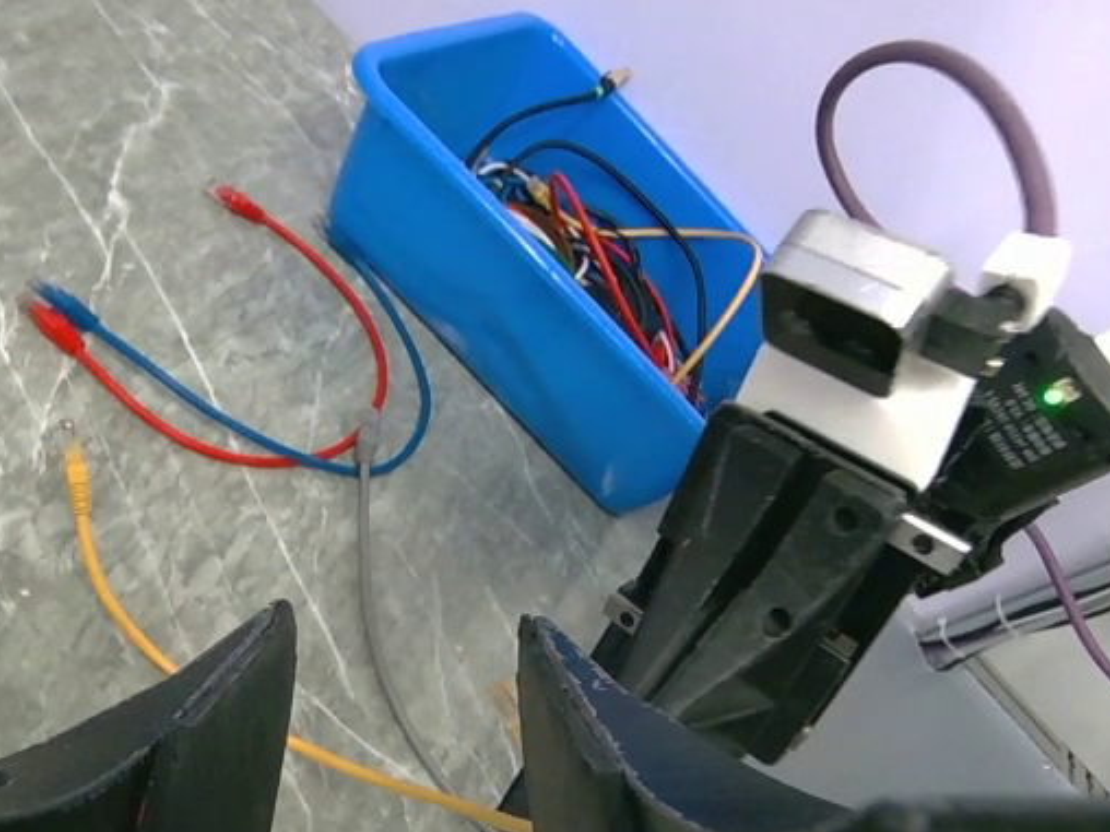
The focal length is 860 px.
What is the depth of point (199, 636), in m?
0.44
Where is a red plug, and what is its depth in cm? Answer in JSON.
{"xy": [51, 322], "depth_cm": 46.8}
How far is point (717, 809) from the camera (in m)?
0.07
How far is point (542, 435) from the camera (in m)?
0.65
